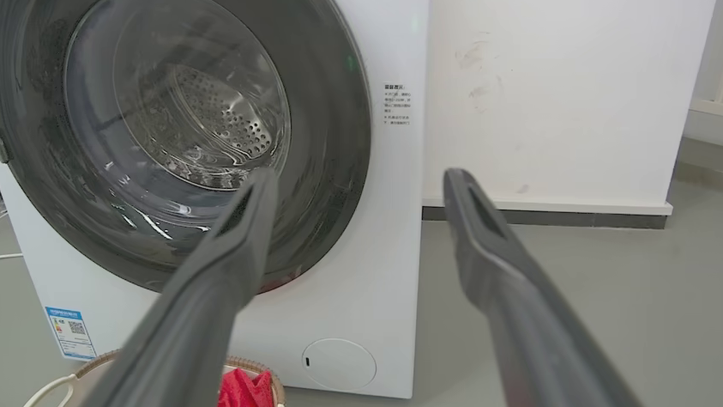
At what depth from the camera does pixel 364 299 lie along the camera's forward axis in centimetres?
60.1

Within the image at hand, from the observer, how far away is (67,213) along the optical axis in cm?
55.5

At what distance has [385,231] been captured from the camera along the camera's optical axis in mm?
543

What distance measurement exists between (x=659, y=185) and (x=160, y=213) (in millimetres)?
1152

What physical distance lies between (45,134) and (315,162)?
0.361 meters

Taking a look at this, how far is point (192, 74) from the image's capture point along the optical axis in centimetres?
51.0

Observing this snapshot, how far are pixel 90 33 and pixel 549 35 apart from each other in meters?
0.905

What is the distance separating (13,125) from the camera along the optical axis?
50.7cm

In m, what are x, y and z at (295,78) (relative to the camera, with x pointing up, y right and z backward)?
(0.132, -0.070, -0.435)

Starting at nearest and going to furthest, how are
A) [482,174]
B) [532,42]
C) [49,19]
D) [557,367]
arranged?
[557,367], [49,19], [532,42], [482,174]

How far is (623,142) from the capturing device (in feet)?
3.405

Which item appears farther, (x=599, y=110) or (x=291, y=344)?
(x=599, y=110)

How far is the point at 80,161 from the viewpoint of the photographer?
0.550m

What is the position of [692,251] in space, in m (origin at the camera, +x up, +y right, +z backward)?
(-0.117, 0.816, -1.057)

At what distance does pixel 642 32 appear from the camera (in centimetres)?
91.2

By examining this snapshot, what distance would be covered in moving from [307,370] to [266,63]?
467 mm

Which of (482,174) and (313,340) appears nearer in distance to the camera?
(313,340)

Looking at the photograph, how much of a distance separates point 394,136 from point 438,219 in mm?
751

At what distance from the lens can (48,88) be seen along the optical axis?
0.502 metres

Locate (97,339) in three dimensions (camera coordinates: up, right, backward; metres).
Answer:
(-0.226, -0.440, -0.714)

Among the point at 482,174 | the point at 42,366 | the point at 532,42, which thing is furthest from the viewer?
the point at 482,174

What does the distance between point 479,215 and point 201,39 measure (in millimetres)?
478
